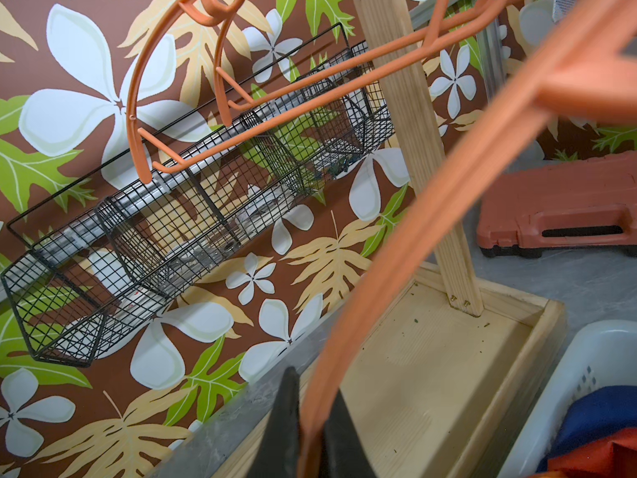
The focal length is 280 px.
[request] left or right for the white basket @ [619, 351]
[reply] right
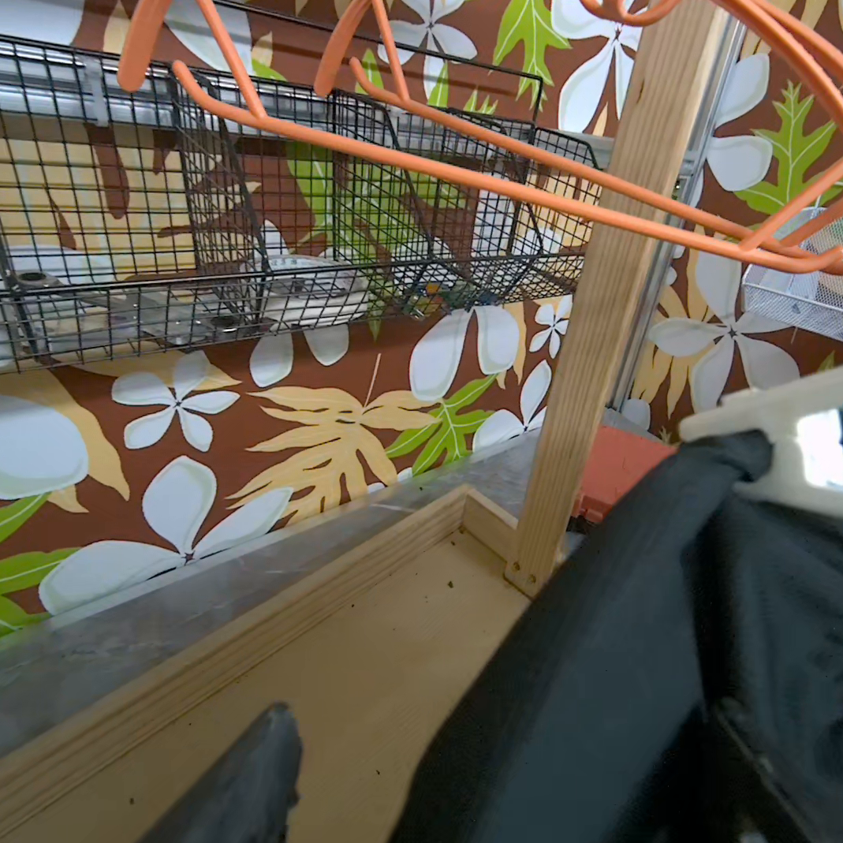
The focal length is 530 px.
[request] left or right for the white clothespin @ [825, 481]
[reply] right
